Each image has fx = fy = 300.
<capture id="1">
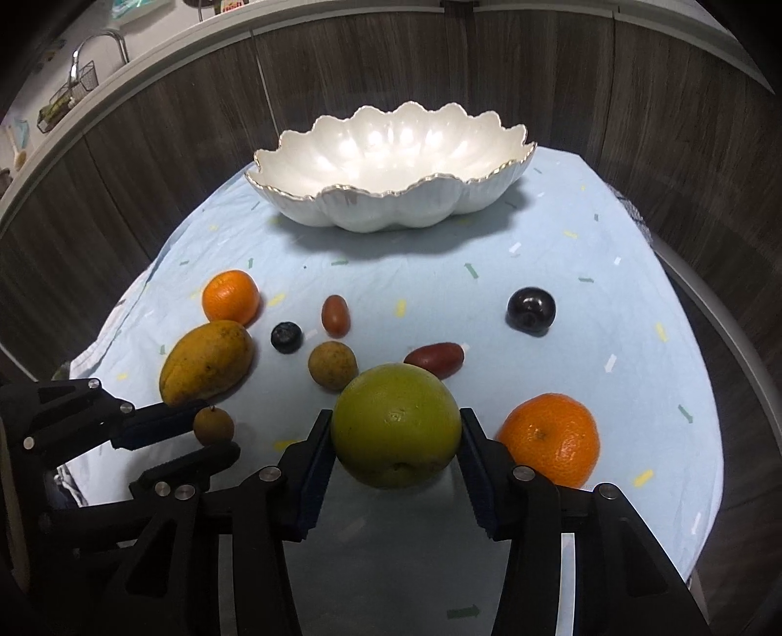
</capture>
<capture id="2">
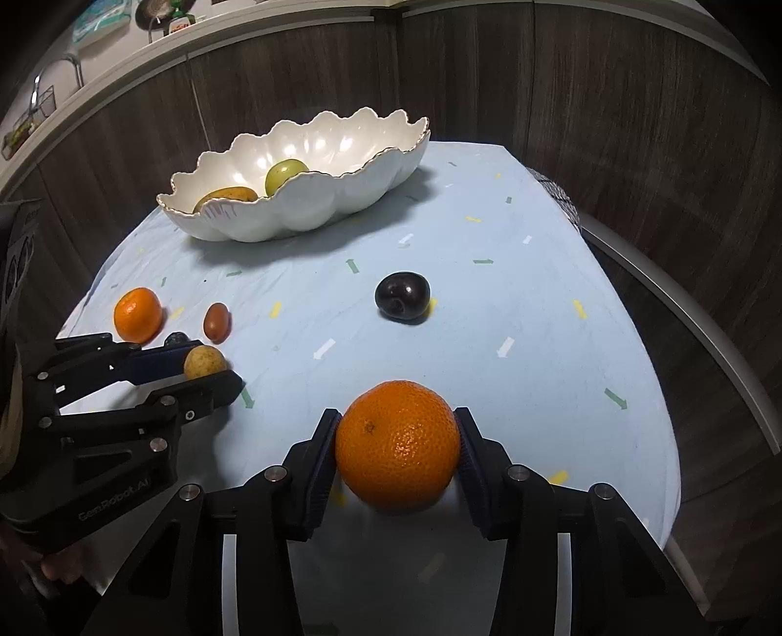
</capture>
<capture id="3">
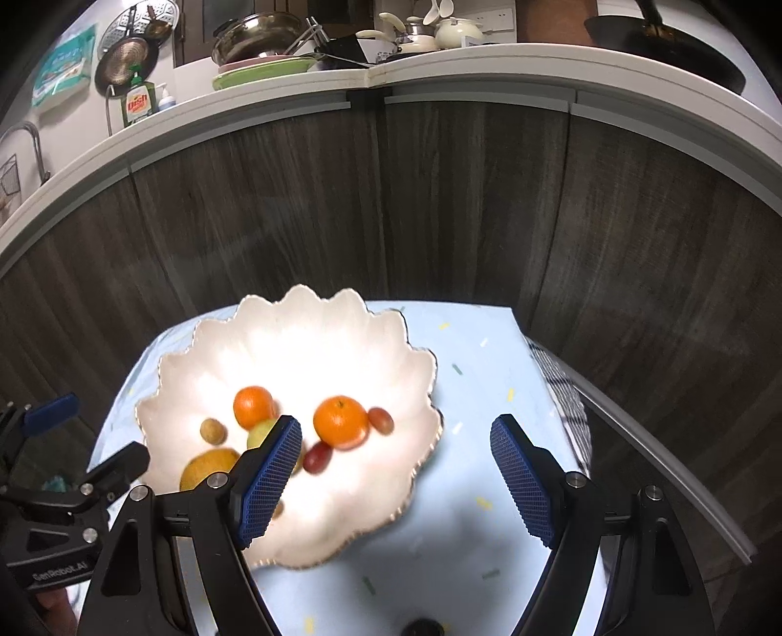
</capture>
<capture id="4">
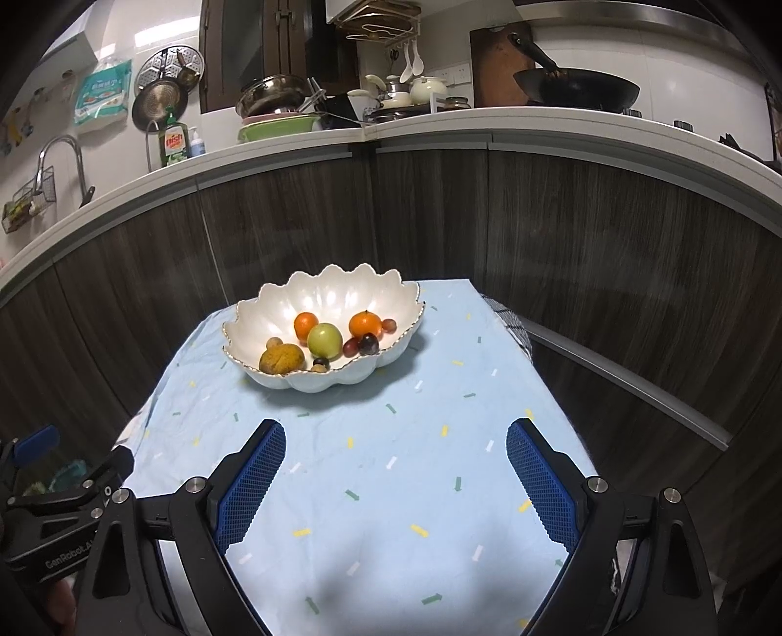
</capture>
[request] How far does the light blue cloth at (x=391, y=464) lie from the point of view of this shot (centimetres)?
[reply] 26.6
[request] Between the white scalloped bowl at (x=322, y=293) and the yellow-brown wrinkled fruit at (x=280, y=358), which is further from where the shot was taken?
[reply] white scalloped bowl
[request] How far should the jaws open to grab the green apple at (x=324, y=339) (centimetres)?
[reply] 4.7
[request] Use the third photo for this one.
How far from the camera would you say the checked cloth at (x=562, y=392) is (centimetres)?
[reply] 27.9
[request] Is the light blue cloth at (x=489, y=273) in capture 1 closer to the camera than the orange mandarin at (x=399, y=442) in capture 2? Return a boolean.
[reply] false
